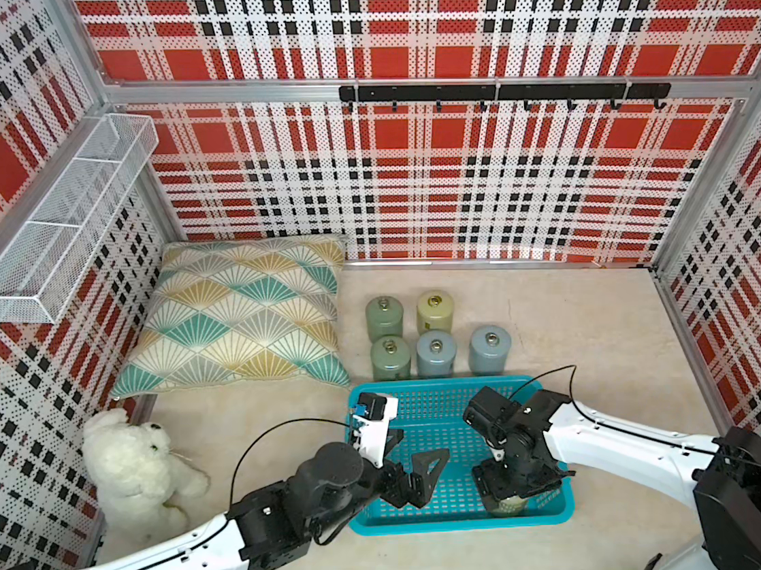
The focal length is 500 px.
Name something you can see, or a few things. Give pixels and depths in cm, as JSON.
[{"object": "geometric fan pattern pillow", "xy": [255, 310], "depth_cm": 93.6}]
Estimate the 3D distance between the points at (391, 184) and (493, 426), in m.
0.642
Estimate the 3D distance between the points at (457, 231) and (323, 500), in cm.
83.0
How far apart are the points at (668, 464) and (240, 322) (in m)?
0.725
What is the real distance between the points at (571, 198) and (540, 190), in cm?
8.0
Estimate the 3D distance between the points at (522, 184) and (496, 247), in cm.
19.8
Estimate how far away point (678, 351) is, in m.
1.082
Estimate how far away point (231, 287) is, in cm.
96.8
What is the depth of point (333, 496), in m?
0.553
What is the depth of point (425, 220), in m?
1.212
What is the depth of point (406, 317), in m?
1.060
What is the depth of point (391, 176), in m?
1.105
